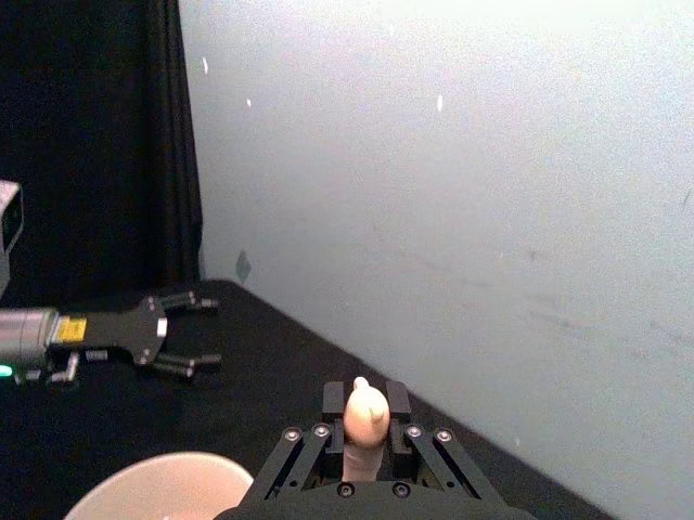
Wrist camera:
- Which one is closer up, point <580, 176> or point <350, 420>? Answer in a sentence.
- Weighing point <580, 176> against point <350, 420> for camera distance, the nearer is point <350, 420>.
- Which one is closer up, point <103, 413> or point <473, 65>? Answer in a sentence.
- Weighing point <103, 413> against point <473, 65> for camera distance, the nearer is point <473, 65>.
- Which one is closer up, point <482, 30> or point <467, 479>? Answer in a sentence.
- Weighing point <482, 30> against point <467, 479> for camera distance, the nearer is point <467, 479>.
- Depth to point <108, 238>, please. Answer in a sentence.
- Point <108, 238> lies at roughly 969 millimeters from the camera.
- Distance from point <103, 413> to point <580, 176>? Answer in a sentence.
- A string stretched from point <580, 176> to point <103, 413> would measure 569 millimeters.
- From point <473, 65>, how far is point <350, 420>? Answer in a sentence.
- The actual distance between point <473, 65> and point <350, 420> is close to 399 millimeters.
